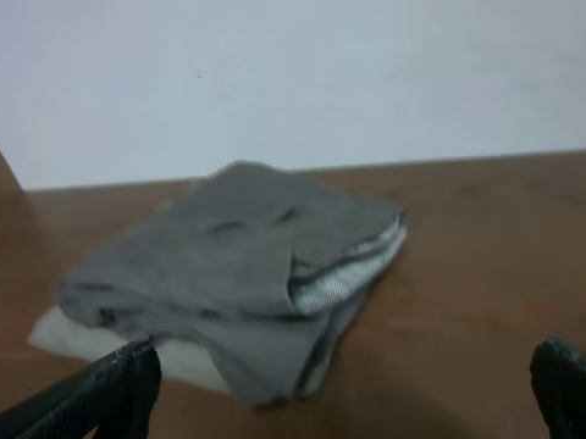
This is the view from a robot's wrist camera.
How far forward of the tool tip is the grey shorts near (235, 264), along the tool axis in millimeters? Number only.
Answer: 171
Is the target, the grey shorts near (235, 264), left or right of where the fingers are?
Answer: left
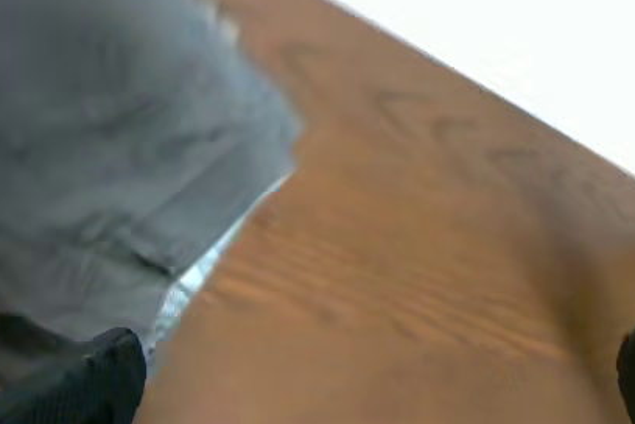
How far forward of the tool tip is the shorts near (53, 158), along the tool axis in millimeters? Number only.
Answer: 168
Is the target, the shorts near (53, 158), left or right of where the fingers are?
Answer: left
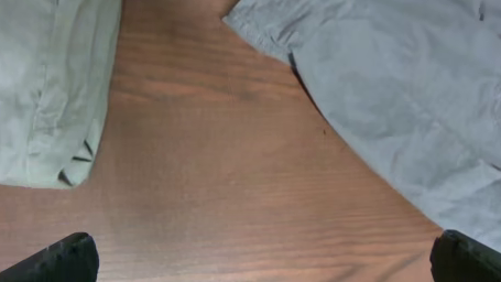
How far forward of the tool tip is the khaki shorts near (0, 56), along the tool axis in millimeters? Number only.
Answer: 197
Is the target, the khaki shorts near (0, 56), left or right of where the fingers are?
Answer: left
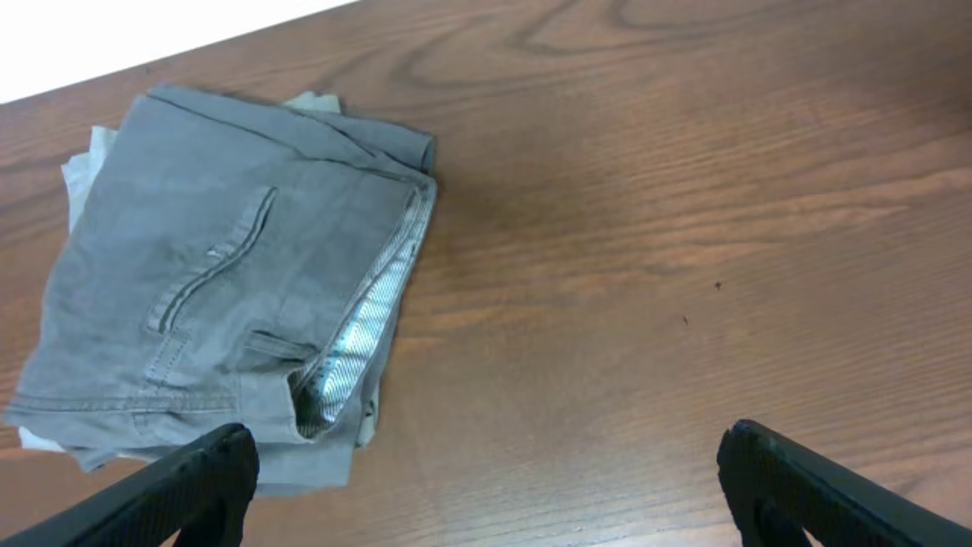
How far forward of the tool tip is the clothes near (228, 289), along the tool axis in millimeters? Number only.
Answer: 208
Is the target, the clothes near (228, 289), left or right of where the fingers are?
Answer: left
